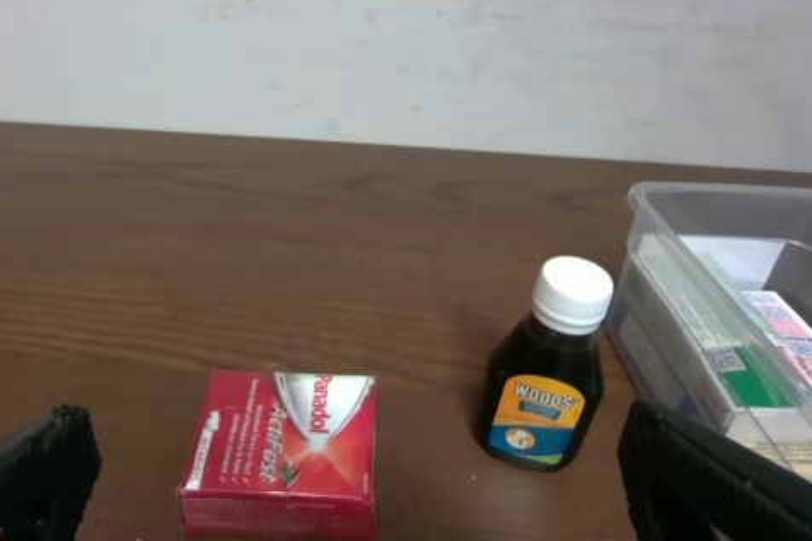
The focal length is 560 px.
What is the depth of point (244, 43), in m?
0.576
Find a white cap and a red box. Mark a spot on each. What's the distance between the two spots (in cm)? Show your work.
White cap: at (574, 287), depth ≈ 22.9 cm
Red box: at (278, 480), depth ≈ 23.8 cm
Gap in the image plane ≈ 14.9 cm
Depth gap = 23.8 − 22.9 = 0.9 cm
Total distance = √(gap in the image plane² + depth gap²) = √(14.9² + 0.9²) = 14.9 cm
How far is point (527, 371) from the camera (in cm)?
24.9
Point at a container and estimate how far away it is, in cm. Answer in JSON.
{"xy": [722, 256], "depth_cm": 35.4}
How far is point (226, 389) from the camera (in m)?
0.277
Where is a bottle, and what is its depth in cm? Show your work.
Pixel: (543, 381)
Edges: (494, 352), (601, 372)
Span in pixels = √((601 − 494)² + (372 − 352)²) = 109 px
Real span ≈ 4.8 cm
Depth = focal length × real span ÷ span in pixels = 560 × 4.8 ÷ 109 = 24.7 cm
